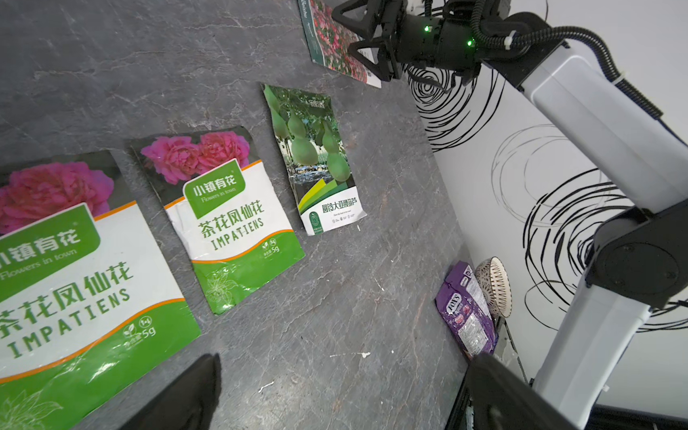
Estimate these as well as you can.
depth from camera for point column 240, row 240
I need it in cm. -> 25.1 centimeters.
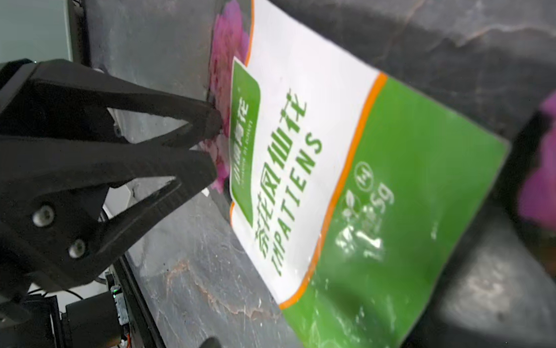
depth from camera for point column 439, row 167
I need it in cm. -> 6.9 centimeters.
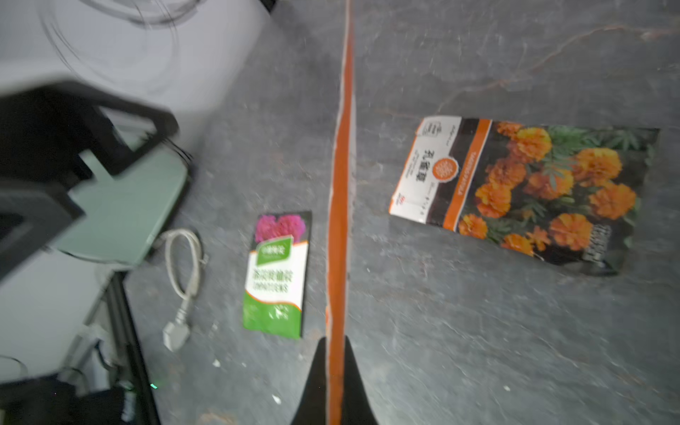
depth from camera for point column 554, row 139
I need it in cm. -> 20.4 centimeters.
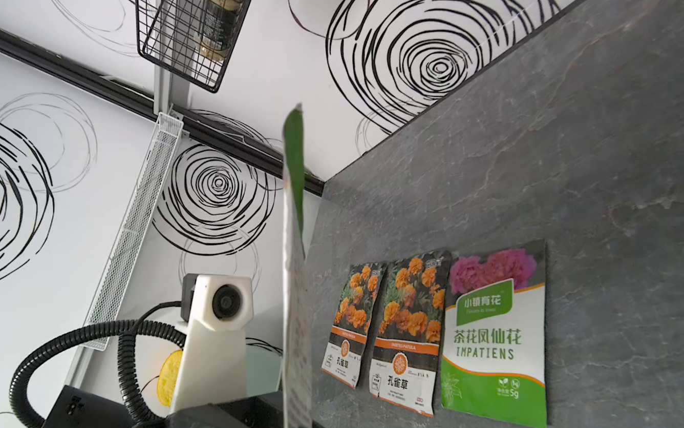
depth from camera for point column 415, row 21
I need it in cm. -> 52.0 centimeters.
